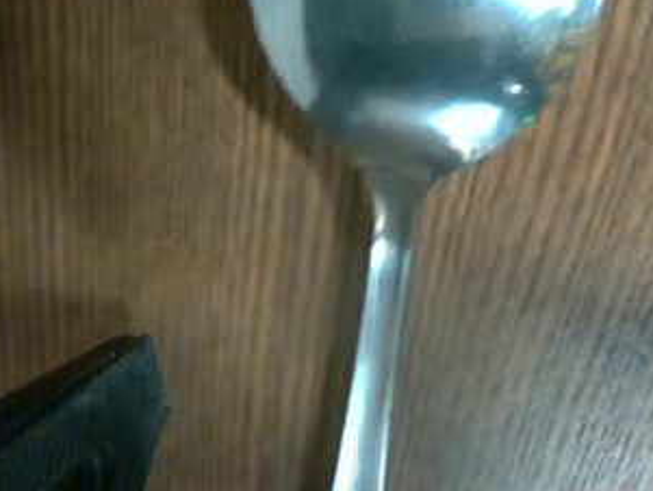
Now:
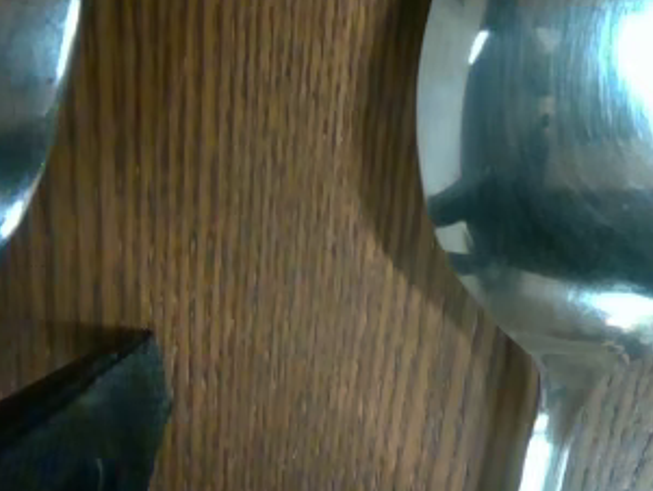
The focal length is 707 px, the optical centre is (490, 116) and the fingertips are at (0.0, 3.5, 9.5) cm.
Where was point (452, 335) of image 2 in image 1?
[303, 169]
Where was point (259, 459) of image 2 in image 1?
[125, 294]
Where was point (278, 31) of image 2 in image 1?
out of view
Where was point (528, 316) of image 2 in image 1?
[369, 144]
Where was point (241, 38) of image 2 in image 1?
out of view
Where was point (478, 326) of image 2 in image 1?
[328, 159]
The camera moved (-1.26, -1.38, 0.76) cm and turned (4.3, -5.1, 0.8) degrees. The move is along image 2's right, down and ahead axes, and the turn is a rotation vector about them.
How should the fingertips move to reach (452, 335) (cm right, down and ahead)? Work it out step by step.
Match in image 1: (303, 169)
Lens distortion: small
Without the rotation = (303, 169) rotated by (-4.3, 5.1, -0.8) degrees = (369, 223)
Parallax in y = 223 - 335 = -112 px
Pixels from centre = 223 - 116 = 107 px
Depth = (focal length * move down - pixels from centre * move ahead) / parallax = (707 * (-1.38) - 107 * 0.76) / (-112) = (-975.66 - 81.32) / (-112) = -1056.98 / (-112) = 9.4 cm
Right of the camera = (x - centre x) * depth / focal length = (452 - 490) * 9.4 / 707 = -0.5 cm
Down from the camera = (y - centre y) * depth / focal length = (335 - 116) * 9.4 / 707 = 2.9 cm
Offset = (right, down, depth) - fingertips = (-0.5, 2.9, 9.4) - (0.0, 3.5, 9.5) = (-0.5, -0.6, -0.1) cm
Between the fingers? yes
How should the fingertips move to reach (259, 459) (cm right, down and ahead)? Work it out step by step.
Match in image 1: (125, 294)
Lens distortion: small
Without the rotation = (125, 294) rotated by (-4.3, 5.1, -0.8) degrees = (197, 348)
Parallax in y = 348 - 459 = -111 px
Pixels from centre = 348 - 116 = 232 px
Depth = (focal length * move down - pixels from centre * move ahead) / parallax = (707 * (-1.38) - 232 * 0.76) / (-111) = (-975.66 - 176.32) / (-111) = -1151.98 / (-111) = 10.4 cm
Right of the camera = (x - centre x) * depth / focal length = (259 - 490) * 10.4 / 707 = -3.4 cm
Down from the camera = (y - centre y) * depth / focal length = (459 - 116) * 10.4 / 707 = 5.0 cm
Offset = (right, down, depth) - fingertips = (-3.4, 5.0, 10.4) - (0.0, 3.5, 9.5) = (-3.4, 1.5, 0.9) cm
Between the fingers? no
